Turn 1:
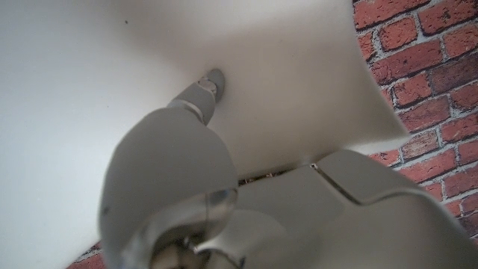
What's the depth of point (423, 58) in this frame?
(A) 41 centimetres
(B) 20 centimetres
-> A
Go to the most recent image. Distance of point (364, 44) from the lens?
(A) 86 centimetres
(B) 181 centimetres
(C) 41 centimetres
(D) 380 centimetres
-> C
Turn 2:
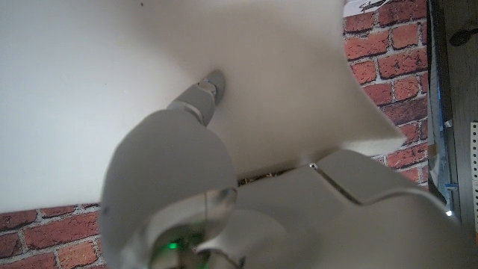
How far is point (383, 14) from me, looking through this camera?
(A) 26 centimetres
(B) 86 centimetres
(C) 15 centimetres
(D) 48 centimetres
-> D
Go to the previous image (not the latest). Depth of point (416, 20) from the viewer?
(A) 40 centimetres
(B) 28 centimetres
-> A
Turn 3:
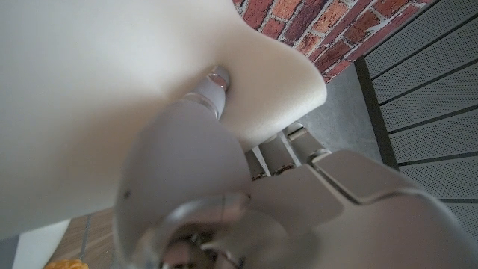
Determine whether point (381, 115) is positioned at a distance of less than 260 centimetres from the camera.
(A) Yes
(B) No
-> A
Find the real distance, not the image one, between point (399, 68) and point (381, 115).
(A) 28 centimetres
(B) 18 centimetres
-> A
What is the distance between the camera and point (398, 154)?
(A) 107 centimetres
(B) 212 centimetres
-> A
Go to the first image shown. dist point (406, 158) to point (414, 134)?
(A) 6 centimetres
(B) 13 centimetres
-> A
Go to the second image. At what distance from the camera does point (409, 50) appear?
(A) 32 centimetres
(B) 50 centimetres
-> B
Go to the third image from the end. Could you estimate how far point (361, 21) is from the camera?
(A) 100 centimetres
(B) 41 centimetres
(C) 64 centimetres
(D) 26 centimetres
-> B
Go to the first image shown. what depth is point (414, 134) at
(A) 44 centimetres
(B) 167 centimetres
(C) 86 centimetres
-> A
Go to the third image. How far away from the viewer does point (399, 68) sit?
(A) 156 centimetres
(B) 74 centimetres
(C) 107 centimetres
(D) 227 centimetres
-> C
